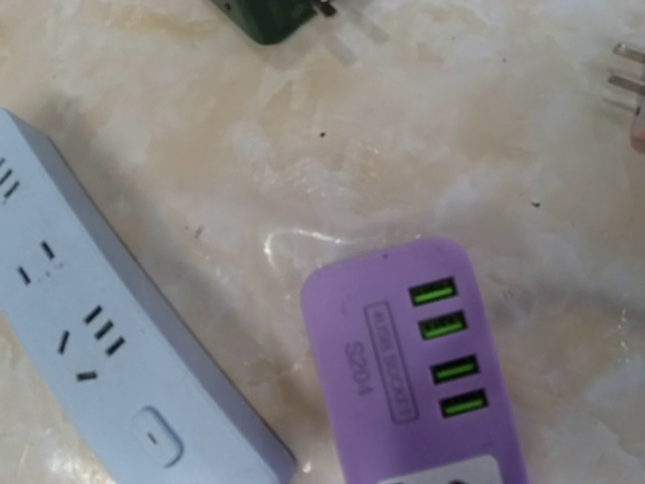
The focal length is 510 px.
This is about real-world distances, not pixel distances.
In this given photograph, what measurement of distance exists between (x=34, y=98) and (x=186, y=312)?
12.0 centimetres

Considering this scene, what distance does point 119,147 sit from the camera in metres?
0.193

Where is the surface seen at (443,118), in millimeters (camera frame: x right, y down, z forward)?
(45, -44, 176)

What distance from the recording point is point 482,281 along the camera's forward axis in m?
0.165

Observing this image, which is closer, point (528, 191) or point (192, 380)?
point (192, 380)

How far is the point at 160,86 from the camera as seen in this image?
19.5 cm

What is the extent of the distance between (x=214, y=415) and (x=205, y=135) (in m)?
0.101

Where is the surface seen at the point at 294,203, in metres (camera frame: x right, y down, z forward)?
(-0.008, -0.014, 0.179)

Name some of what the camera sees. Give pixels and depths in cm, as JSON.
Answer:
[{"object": "grey strip", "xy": [101, 352], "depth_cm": 15.1}]

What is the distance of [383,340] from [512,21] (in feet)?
0.426

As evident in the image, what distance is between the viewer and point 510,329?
0.161 meters

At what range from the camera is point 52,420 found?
17.9 cm

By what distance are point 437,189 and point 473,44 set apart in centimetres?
5.8

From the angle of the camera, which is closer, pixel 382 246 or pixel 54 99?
pixel 382 246

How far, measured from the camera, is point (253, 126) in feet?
0.609

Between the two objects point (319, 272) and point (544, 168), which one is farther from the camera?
point (544, 168)

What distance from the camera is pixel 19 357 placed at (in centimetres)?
18.5

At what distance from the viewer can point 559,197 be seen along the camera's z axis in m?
0.166
